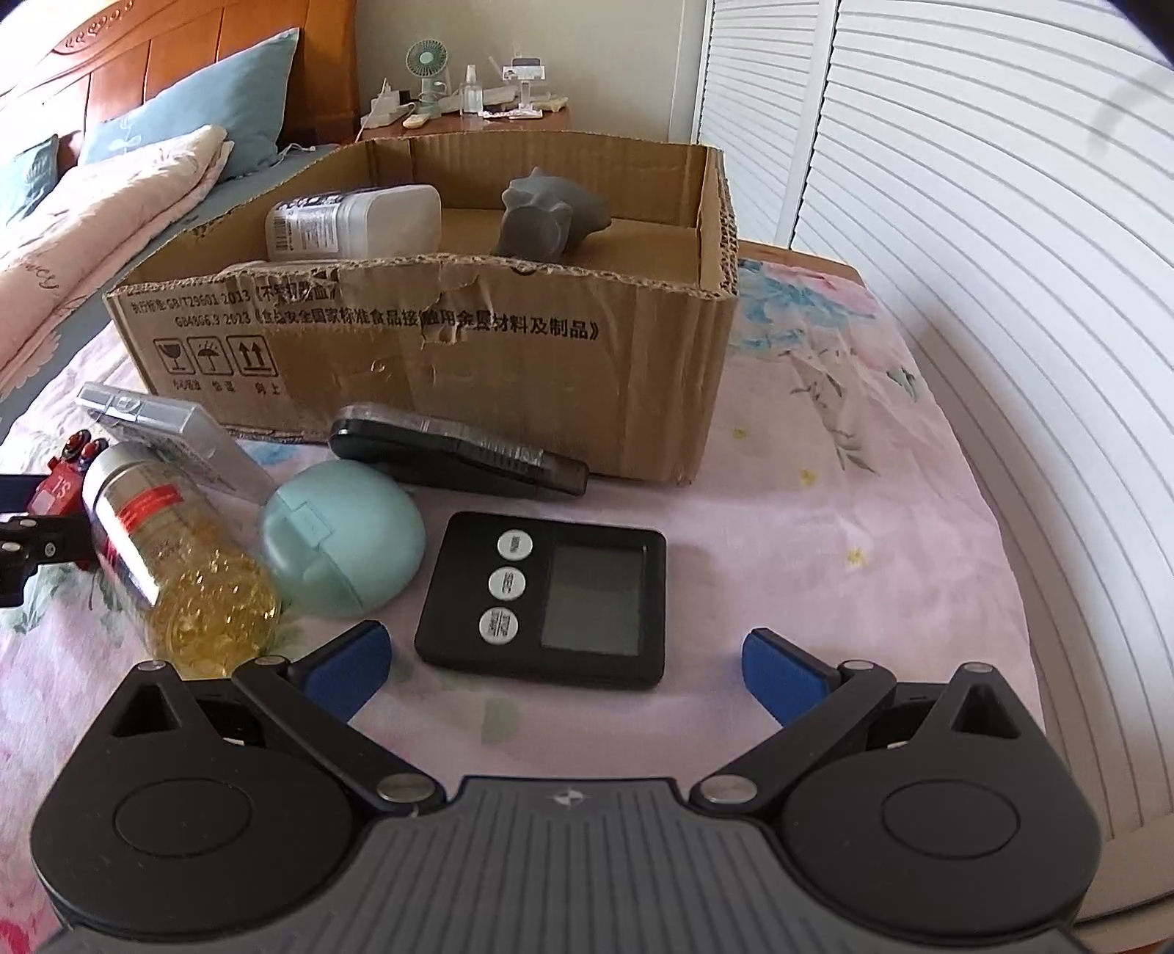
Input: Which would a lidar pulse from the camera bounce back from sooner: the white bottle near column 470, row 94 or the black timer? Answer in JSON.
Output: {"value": "the black timer"}
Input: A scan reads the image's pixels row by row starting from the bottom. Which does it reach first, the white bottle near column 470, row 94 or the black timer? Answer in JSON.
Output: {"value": "the black timer"}
